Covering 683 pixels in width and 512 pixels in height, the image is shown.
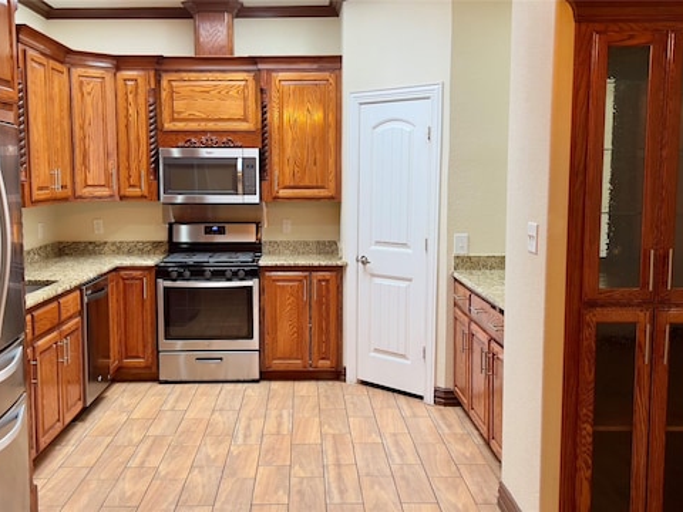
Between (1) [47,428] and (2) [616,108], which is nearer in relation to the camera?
(2) [616,108]

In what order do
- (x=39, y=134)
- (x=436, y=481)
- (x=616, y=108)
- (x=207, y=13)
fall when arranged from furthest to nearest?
(x=207, y=13)
(x=39, y=134)
(x=436, y=481)
(x=616, y=108)

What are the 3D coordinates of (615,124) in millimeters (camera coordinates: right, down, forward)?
(971, -468, 2588)

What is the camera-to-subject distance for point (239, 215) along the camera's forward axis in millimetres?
5716

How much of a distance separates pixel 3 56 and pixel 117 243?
3.22 metres

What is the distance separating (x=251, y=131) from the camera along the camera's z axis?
528 cm

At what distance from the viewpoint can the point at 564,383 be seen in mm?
2653

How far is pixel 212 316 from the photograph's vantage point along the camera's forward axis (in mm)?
5138

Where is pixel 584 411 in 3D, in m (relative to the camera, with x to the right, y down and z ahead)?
(0.89, 0.58, 2.68)

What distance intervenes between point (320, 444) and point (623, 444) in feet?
5.85

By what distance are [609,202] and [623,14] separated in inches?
25.5

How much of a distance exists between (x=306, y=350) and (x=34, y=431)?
2144mm

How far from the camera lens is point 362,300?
16.8 feet

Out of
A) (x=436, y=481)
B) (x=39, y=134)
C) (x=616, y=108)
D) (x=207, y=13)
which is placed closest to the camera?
(x=616, y=108)

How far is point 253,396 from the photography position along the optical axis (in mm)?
4906

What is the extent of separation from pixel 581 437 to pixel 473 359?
1.49 metres

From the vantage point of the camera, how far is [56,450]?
387cm

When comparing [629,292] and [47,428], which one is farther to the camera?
[47,428]

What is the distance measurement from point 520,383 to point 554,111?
1099 millimetres

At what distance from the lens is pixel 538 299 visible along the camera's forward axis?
2690mm

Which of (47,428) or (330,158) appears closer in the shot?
(47,428)

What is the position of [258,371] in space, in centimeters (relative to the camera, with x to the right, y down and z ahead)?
(-61, 85, 520)

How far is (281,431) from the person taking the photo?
4217mm
